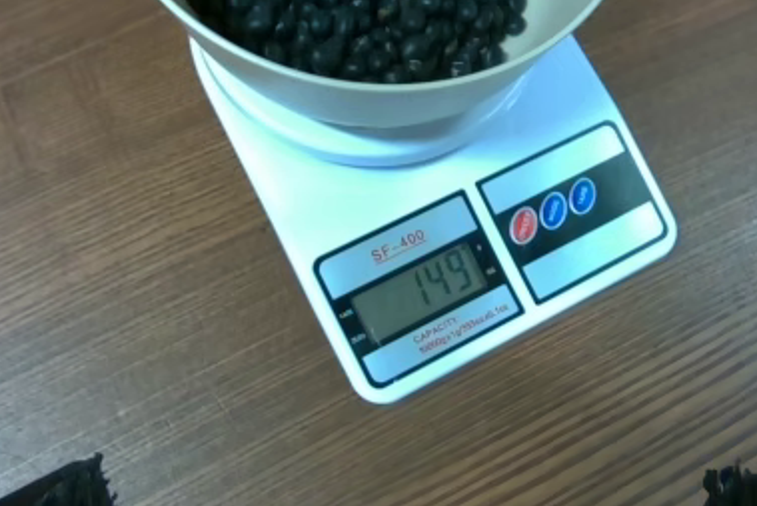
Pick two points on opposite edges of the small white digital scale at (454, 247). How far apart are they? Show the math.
Actual size ~ 15.0 cm
Edges: (276, 230), (594, 71)
Size in pixels = sqrt((594 - 276)**2 + (230 - 71)**2) = 356 px
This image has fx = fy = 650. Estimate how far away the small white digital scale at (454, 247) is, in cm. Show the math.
Depth = focal length * actual size / size in pixels = 650 * 15.0 / 356 = 27.4 cm
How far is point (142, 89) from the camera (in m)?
0.279
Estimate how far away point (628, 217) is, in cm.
27.0
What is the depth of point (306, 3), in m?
0.227
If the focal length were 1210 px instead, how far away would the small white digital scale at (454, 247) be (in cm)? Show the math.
Depth = focal length * actual size / size in pixels = 1210 * 15.0 / 356 = 51.0 cm
